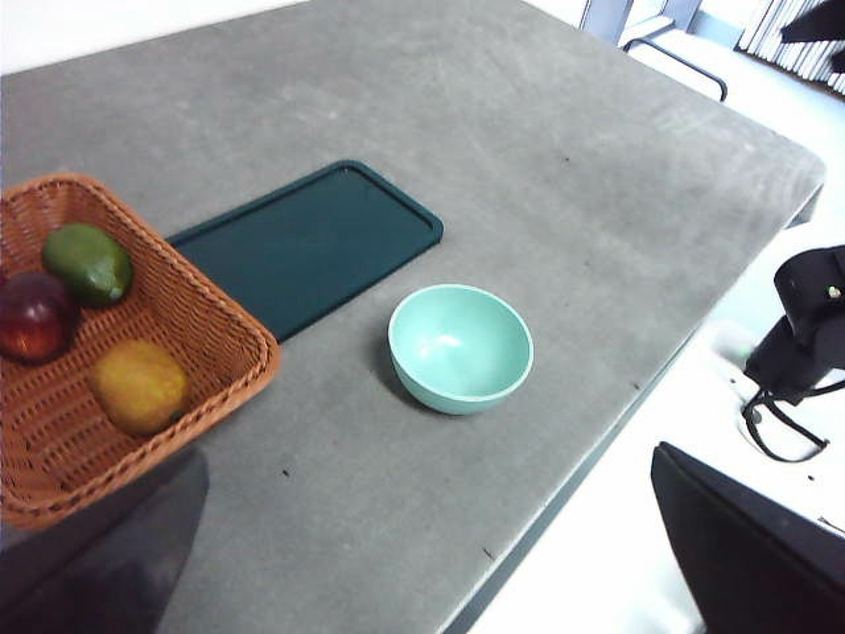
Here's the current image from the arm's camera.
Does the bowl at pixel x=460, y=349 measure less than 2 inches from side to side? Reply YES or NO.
NO
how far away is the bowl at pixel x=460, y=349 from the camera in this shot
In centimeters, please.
52.9 centimeters
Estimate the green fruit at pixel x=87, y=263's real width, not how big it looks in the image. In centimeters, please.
4.9 centimeters
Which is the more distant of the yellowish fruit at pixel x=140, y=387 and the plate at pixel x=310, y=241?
the plate
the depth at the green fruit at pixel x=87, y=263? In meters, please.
0.469 meters
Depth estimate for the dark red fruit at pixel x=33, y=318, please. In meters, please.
0.428 meters
